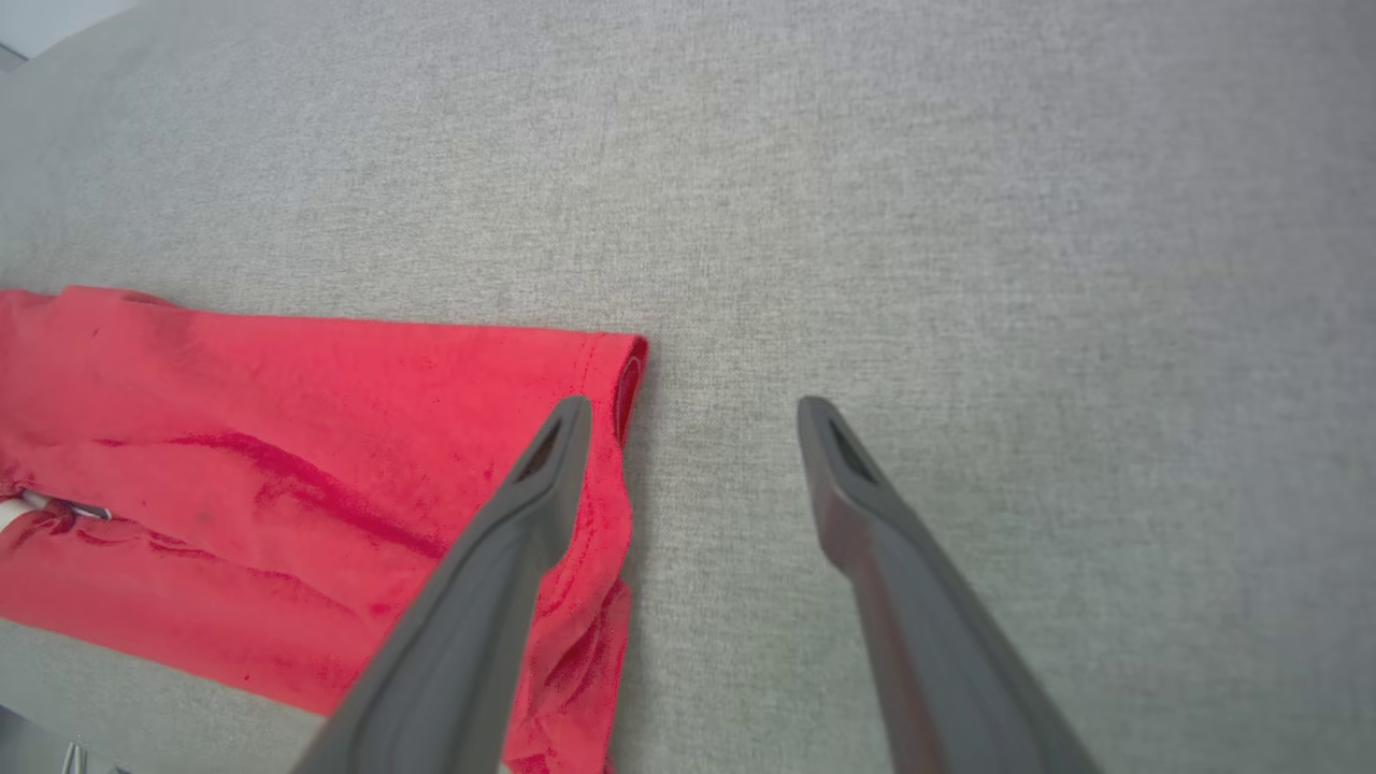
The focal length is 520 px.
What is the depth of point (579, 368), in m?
0.160
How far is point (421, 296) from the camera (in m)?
0.192
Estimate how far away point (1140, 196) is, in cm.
14.1
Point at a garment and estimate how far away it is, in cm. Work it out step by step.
Position in the image: (268, 429)
Edges: (293, 706), (327, 320)
Apparent span = sqrt((327 - 293)^2 + (706 - 320)^2) = 387 px
True span: about 13.4 cm
Distance = focal length * true span / apparent span = 520 * 13.4 / 387 = 18.0 cm
